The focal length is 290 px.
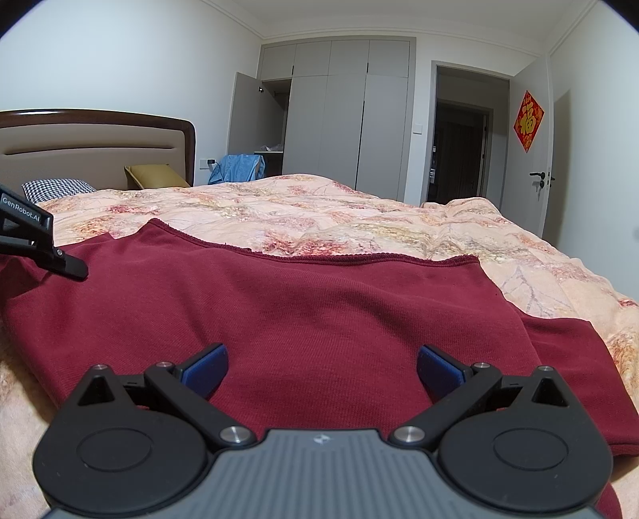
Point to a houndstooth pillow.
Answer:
(56, 187)

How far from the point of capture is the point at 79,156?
1.174m

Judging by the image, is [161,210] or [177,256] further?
[161,210]

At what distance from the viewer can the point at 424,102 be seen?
241.9cm

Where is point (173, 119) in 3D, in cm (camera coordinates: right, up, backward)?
(-114.1, 119.7, -184.2)

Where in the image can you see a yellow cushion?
(153,176)

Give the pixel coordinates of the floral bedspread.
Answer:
(359,216)

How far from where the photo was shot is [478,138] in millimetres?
3608

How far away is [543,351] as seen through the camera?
159mm

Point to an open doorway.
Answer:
(459, 152)

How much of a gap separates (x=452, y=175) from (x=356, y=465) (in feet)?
14.928

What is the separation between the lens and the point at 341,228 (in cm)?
52.5

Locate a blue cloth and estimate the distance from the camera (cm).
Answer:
(237,168), 266.7 cm

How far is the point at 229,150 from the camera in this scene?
9.270 ft

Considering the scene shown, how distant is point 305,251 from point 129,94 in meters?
2.254

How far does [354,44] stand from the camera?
2.428m

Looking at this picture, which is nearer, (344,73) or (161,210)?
(161,210)

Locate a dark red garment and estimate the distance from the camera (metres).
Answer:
[319, 304], 0.180 metres

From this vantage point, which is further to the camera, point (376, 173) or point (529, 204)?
point (376, 173)

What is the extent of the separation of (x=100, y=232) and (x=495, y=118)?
14.657 ft

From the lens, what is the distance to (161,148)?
1789mm

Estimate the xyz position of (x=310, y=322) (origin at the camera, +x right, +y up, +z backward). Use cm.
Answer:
(-0.6, -2.7, -16.9)

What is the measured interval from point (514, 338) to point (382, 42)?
333.0 cm
